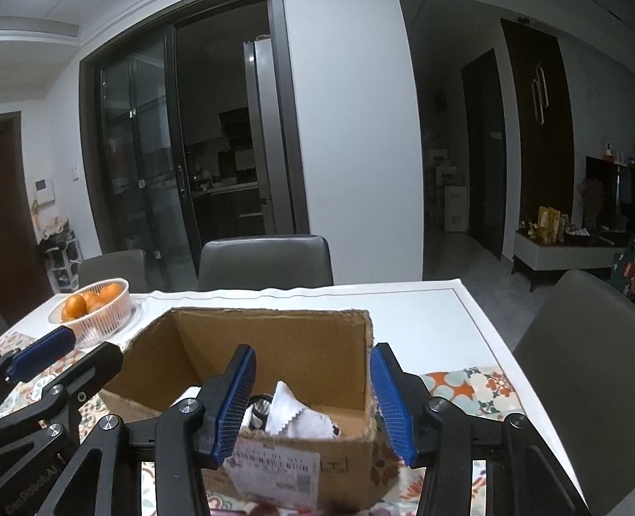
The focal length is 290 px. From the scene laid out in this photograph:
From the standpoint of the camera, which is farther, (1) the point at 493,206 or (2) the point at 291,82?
(1) the point at 493,206

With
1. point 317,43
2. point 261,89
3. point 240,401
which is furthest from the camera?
point 261,89

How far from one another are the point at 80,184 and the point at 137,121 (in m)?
0.653

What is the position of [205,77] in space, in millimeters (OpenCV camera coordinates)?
(-1415, -2359, 2949)

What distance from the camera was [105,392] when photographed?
0.538 ft

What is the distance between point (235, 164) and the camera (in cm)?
353.5

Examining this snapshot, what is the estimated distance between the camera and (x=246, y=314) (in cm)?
28.3

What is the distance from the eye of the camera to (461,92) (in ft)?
9.055

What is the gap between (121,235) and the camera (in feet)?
5.691

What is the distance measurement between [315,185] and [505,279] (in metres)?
1.811

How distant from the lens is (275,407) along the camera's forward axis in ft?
0.757

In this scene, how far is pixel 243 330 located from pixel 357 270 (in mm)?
1249

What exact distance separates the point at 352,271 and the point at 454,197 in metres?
2.312

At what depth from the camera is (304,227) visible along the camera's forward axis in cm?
147.2

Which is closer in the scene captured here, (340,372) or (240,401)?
(240,401)

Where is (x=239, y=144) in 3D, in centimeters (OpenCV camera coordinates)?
(-100.4, -148.7, 340.4)

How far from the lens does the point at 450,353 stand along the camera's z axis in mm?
390

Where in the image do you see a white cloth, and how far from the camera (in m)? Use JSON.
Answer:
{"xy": [303, 419], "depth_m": 0.231}

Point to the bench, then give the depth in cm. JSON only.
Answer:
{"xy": [423, 308], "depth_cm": 52.2}
